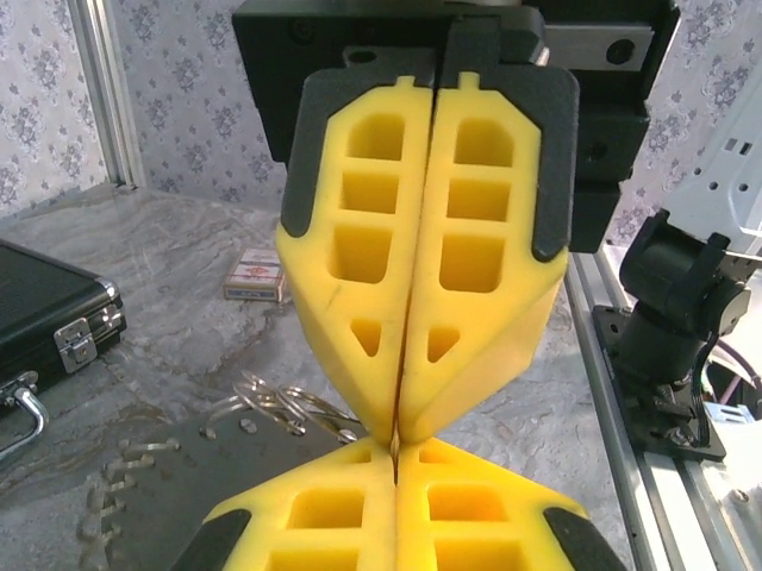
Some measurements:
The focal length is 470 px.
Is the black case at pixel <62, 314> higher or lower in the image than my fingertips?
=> higher
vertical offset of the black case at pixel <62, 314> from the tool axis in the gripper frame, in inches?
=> down by 4 inches
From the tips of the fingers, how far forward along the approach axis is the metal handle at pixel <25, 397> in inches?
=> 7 inches
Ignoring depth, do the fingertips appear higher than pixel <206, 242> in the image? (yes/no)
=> no
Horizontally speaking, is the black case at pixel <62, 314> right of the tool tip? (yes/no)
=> no
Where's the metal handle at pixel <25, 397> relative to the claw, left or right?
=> left
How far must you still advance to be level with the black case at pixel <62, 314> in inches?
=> 9 inches
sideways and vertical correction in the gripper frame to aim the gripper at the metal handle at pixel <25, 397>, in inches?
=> left by 10 inches, down by 5 inches
